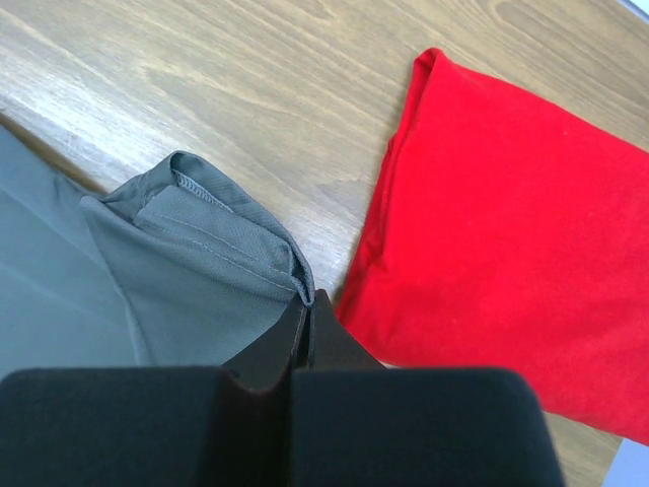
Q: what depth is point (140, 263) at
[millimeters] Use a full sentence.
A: Point (140, 263) appears at a camera distance of 239 mm.
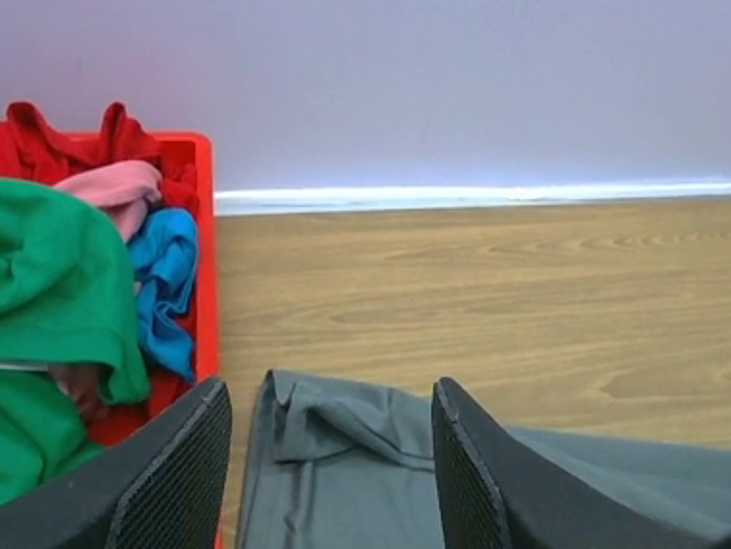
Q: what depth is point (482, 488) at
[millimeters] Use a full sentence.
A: Point (482, 488) appears at a camera distance of 90 mm.
